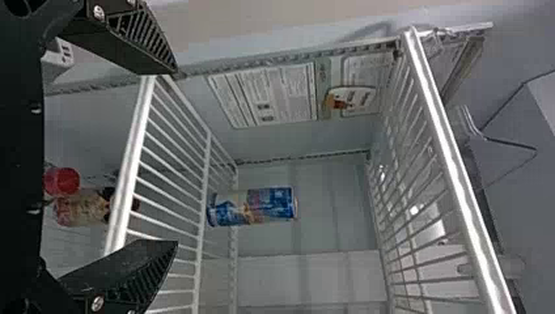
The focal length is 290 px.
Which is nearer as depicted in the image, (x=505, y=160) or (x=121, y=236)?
(x=121, y=236)

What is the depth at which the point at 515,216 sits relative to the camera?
0.443m

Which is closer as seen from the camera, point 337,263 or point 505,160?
point 505,160

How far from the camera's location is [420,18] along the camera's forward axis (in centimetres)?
30.2

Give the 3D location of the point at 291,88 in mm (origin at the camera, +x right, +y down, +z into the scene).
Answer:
(13, -94, 397)

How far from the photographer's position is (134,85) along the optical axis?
0.379 m

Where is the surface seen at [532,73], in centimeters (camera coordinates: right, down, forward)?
(34.4, -11.3, 38.7)

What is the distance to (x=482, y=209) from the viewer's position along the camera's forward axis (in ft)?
1.703

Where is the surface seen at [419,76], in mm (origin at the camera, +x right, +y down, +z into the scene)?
(125, -72, 257)

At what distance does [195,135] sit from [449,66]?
14.76 inches

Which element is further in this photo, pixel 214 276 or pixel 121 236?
pixel 214 276

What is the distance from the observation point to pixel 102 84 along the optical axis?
374 millimetres

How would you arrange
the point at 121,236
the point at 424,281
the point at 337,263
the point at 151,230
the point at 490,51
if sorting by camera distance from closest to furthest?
the point at 121,236 < the point at 424,281 < the point at 490,51 < the point at 337,263 < the point at 151,230

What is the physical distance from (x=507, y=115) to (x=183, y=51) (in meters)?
0.484

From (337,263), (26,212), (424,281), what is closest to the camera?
(26,212)

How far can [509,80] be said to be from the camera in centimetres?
39.8

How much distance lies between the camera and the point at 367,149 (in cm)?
57.1

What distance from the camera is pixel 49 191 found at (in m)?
0.355

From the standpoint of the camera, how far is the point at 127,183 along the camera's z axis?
0.256 m

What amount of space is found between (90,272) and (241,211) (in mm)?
293

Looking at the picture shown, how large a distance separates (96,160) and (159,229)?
190 mm

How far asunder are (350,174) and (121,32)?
1.713 feet

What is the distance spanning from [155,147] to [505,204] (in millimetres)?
620
